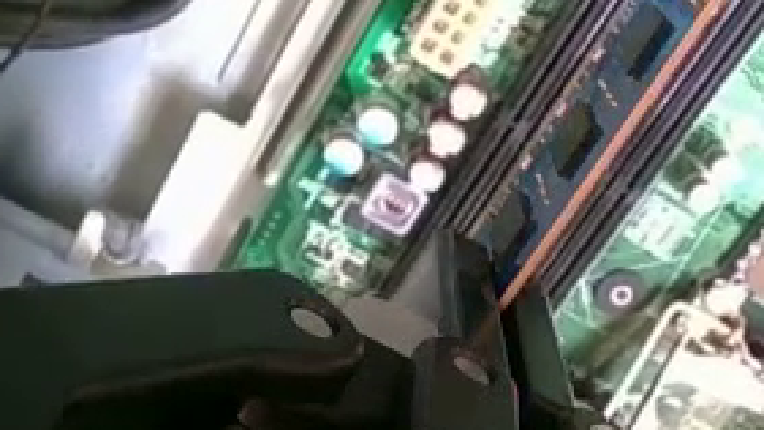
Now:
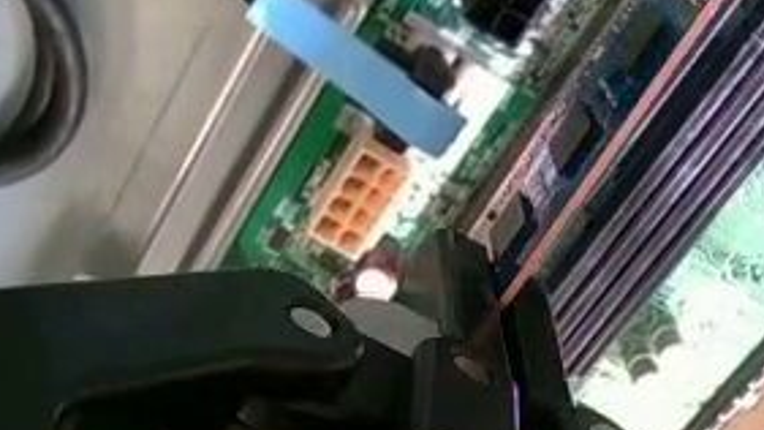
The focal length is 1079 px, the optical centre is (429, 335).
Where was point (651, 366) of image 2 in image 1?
[702, 181]
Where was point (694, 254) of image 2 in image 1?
[739, 77]
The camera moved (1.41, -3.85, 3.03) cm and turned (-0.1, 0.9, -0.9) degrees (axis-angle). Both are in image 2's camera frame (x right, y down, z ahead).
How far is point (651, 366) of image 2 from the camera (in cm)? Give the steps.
Match in image 1: (702, 181)
Lens distortion: small
Without the rotation = (702, 181) rotated by (0.1, -0.9, 0.9) degrees = (686, 184)
Shift in y = 184 - 366 = -182 px
Pixels from centre = 184 - 335 = -151 px
Depth = (focal length * move down - pixels from centre * move ahead) / shift = (1079 * (-3.85) - (-151) * 3.03) / (-182) = (-4154.15 - (-457.53)) / (-182) = -3696.62 / (-182) = 20.3 cm
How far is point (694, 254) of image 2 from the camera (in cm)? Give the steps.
Match in image 1: (739, 77)
Lens distortion: small
Without the rotation = (739, 77) rotated by (0.1, -0.9, 0.9) degrees = (725, 81)
Shift in y = 81 - 254 = -173 px
Pixels from centre = 81 - 335 = -254 px
Depth = (focal length * move down - pixels from centre * move ahead) / shift = (1079 * (-3.85) - (-254) * 3.03) / (-173) = (-4154.15 - (-769.62)) / (-173) = -3384.53 / (-173) = 19.6 cm
